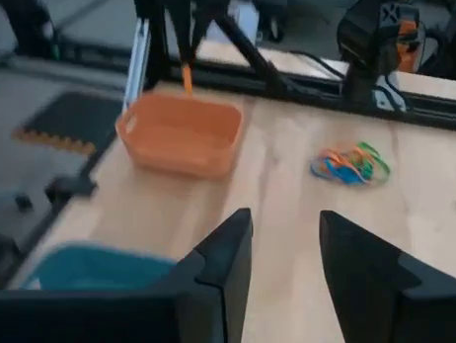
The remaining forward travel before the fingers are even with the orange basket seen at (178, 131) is 0.377 m.
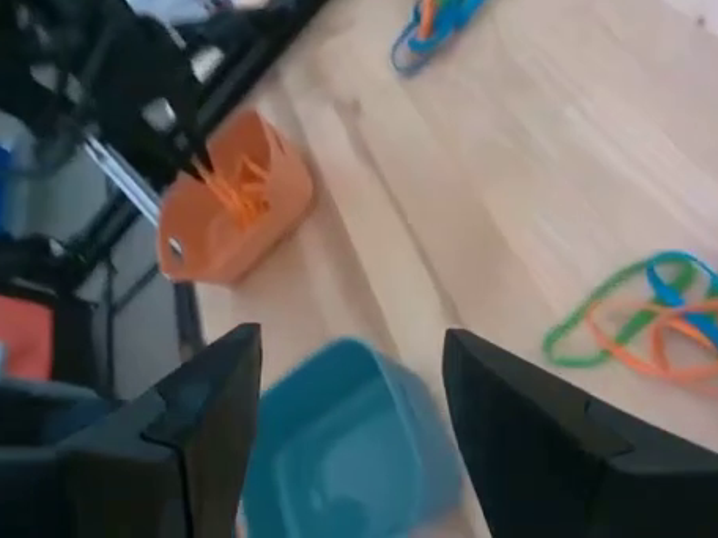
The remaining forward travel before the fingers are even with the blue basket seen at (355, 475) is 0.157 m.
